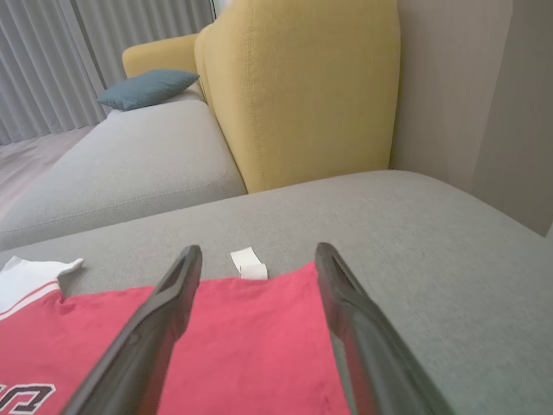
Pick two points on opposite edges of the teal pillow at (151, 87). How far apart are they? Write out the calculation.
Physical span ~ 55.5 cm
Edge pixels: (102, 104), (194, 73)
Apparent span = sqrt((194 - 102)**2 + (104 - 73)**2) = 97 px
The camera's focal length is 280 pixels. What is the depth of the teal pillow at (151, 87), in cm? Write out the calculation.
Distance from the camera = focal length * physical span / apparent span = 280 * 55.5 / 97 = 160.2 cm
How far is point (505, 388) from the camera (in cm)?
17.6
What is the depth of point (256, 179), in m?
0.60
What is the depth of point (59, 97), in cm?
313.5
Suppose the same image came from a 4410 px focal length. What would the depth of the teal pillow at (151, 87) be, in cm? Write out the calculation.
Distance from the camera = focal length * physical span / apparent span = 4410 * 55.5 / 97 = 2523.2 cm
